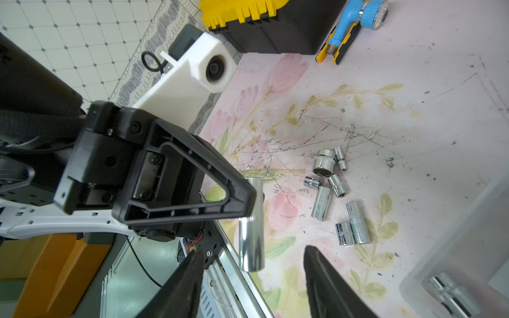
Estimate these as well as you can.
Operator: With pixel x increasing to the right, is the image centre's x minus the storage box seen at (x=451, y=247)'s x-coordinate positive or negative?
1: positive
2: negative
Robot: 2
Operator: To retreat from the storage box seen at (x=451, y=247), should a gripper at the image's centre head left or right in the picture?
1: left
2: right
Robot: 1
